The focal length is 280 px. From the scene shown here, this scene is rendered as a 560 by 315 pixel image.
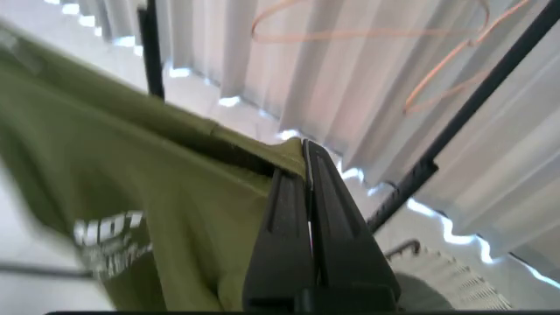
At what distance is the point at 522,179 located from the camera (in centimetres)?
103.5

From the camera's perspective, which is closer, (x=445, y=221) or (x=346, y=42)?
(x=346, y=42)

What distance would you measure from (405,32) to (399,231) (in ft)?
2.765

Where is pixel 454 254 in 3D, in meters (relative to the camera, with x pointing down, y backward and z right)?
(0.436, -1.260, 0.793)

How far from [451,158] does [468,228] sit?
353mm

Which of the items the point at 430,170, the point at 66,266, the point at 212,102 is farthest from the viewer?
the point at 212,102

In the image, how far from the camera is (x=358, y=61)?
1187 mm

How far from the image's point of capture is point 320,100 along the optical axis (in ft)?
4.609

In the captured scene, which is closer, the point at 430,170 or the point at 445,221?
the point at 430,170

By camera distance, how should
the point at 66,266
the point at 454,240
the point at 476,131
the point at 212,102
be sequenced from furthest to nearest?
the point at 212,102, the point at 454,240, the point at 476,131, the point at 66,266

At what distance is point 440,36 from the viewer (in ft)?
3.143

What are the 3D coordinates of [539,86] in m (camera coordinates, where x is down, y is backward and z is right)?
(-0.228, -0.893, 0.835)

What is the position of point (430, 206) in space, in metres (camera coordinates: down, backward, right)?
(0.238, -1.356, 0.736)

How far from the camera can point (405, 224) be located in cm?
131.9

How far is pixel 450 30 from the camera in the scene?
93.4cm

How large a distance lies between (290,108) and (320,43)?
35.9 centimetres

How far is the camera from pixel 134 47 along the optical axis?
181.4 cm

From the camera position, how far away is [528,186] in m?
1.042

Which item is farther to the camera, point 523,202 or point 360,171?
point 360,171

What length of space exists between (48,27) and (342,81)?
73.79 inches

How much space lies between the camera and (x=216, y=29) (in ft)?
4.879

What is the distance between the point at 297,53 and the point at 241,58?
0.374 m

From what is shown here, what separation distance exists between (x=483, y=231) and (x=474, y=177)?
0.913 ft
